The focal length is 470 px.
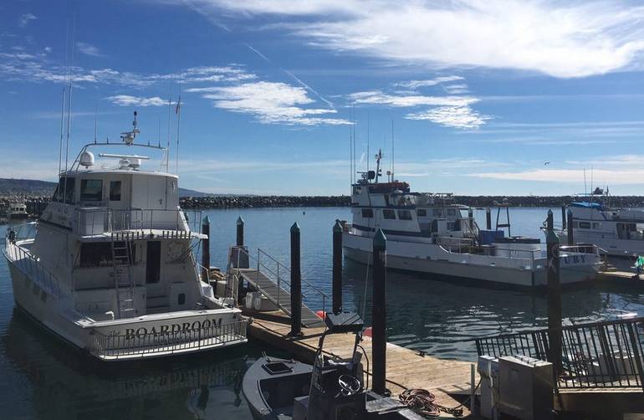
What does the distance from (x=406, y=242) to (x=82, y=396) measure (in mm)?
24464

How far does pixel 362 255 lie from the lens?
37.3m

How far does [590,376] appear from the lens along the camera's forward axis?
29.1 ft

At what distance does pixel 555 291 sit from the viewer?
39.0 ft

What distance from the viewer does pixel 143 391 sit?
12.1 m

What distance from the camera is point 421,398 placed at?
956 cm

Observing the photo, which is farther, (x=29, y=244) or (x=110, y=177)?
(x=29, y=244)

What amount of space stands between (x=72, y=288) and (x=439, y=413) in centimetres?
1091

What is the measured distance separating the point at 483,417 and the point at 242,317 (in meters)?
7.63

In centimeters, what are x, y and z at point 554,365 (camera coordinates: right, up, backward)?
(491, -327, -991)

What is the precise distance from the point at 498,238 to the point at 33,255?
2604 centimetres

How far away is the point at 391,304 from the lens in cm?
2412

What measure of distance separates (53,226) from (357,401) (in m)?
13.3

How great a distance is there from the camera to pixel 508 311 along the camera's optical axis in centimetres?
2278

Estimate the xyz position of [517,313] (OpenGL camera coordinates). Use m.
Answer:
(9.34, -4.94, -22.47)

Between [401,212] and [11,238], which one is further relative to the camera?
[401,212]

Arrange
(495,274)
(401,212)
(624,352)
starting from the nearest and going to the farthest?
(624,352) → (495,274) → (401,212)

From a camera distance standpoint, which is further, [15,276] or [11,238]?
[11,238]

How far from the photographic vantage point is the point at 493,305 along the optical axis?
78.5 ft

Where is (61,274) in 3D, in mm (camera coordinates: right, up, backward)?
(-8252, -2053, -14875)

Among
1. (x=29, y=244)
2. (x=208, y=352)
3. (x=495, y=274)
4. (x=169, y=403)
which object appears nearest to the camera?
(x=169, y=403)

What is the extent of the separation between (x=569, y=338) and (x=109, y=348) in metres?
10.6

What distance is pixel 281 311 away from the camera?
18.0 meters
